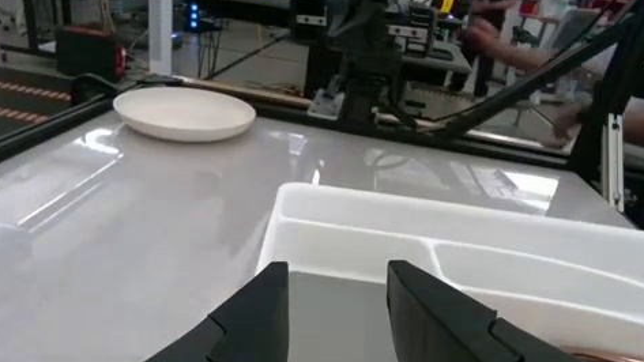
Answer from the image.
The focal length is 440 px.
Of pixel [258, 302] and pixel [361, 291], the one in front from the camera's view is pixel [258, 302].
Of pixel [64, 37] and pixel [170, 268], the one in front from the camera's view is pixel [170, 268].
Of pixel [173, 354] and pixel [29, 68], the one in front from the camera's view is pixel [173, 354].
Relative to the camera, pixel [396, 142] sits at a depth of 73.2 centimeters.
Taking depth into account, pixel [396, 142] and pixel [170, 268] are 47.6 centimeters apart.
